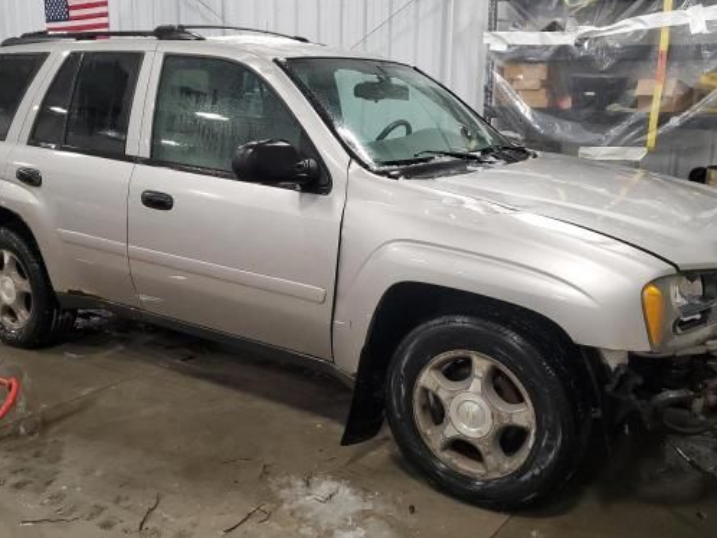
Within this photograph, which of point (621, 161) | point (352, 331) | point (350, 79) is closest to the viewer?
point (352, 331)

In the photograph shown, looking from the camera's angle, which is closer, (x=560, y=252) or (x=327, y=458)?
(x=560, y=252)

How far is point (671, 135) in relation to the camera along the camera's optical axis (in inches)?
228

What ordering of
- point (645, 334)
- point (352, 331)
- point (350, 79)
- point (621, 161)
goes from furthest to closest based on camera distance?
point (621, 161) → point (350, 79) → point (352, 331) → point (645, 334)

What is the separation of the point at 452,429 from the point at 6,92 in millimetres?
3081

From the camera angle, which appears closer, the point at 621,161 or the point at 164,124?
the point at 164,124

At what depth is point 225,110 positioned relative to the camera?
3.27 metres

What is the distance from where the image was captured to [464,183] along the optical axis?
287 cm

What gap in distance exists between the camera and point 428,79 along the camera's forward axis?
13.2 feet

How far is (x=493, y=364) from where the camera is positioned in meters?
2.61

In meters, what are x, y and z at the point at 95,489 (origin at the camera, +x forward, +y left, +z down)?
(2.90, 1.03, 0.87)

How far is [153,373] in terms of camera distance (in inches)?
160

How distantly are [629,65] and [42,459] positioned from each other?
4837 mm

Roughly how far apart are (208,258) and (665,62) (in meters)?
3.89

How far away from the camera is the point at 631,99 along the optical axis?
222 inches

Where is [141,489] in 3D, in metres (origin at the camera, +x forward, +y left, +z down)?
(2.90, 0.85, 0.87)

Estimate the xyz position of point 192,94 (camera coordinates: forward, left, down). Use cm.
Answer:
(337, 76, -80)

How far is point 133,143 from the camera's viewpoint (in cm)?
348

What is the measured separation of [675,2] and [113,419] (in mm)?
4698

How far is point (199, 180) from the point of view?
3226 millimetres

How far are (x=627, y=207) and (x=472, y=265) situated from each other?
0.66 metres

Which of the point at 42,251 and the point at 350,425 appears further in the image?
the point at 42,251

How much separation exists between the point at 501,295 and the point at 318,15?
6135 millimetres
